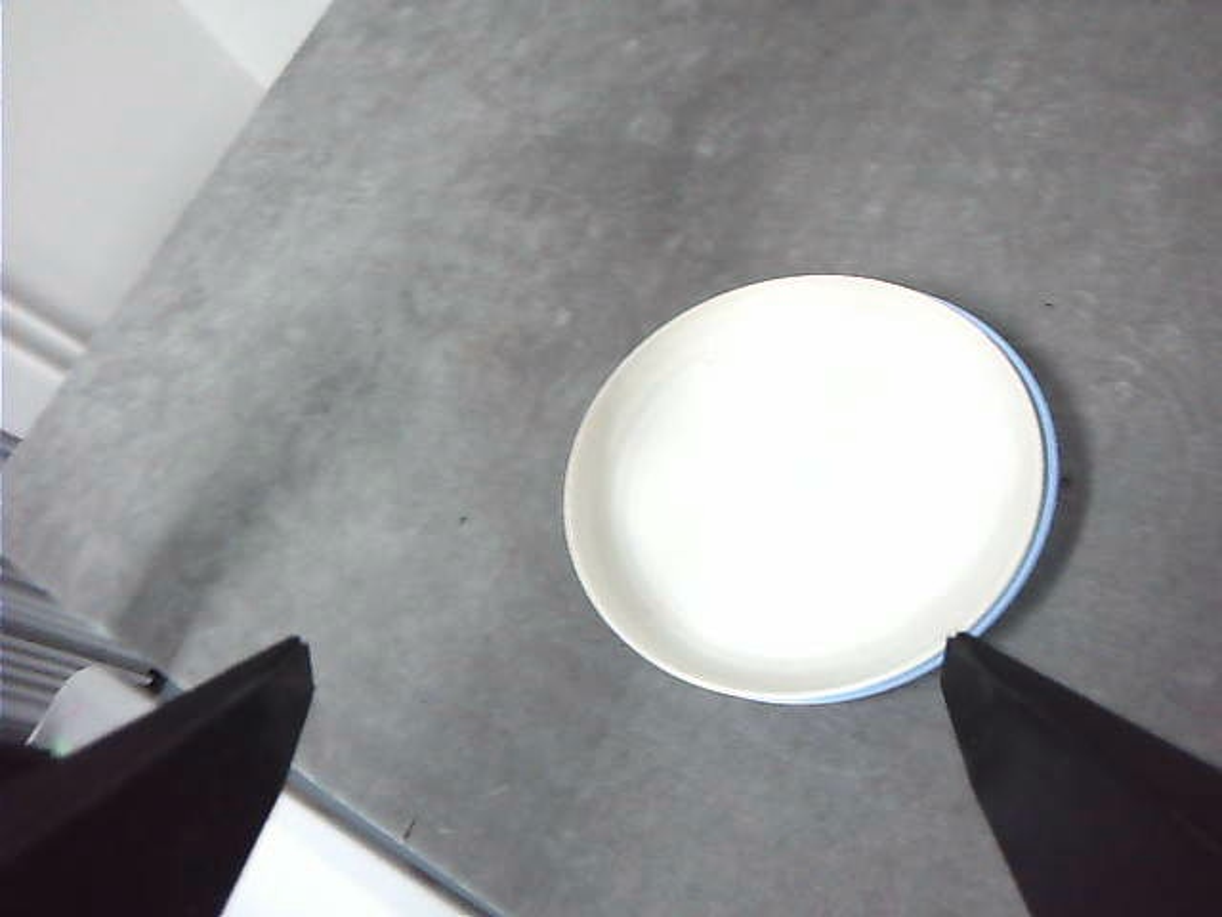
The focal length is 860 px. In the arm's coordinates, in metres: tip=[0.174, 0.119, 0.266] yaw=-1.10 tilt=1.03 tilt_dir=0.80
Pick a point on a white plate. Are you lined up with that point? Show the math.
White plate: at (812, 476)
Spot straight below the gripper: (953, 878)
Offset right in the picture ≈ -0.026 m
Offset up in the picture ≈ 0.166 m
Picture right, in the arm's axes = (cos(yaw), sin(yaw)) = (cos(-1.10), sin(-1.10)) = (0.454, -0.891)
Picture up, in the arm's axes = (-sin(yaw), cos(yaw)) = (0.891, 0.454)
Move = offset right * picture right + offset up * picture up = -0.026 * (0.454, -0.891) + 0.166 * (0.891, 0.454) = (0.136, 0.099) m
Target = tip + move = (0.174, 0.119) + (0.136, 0.099) = (0.310, 0.218) m
Length of the move = sqrt(0.136^2 + 0.099^2) = 0.168 m
Lined up (within 0.02 m)? 0.168 >= 0.02, so no
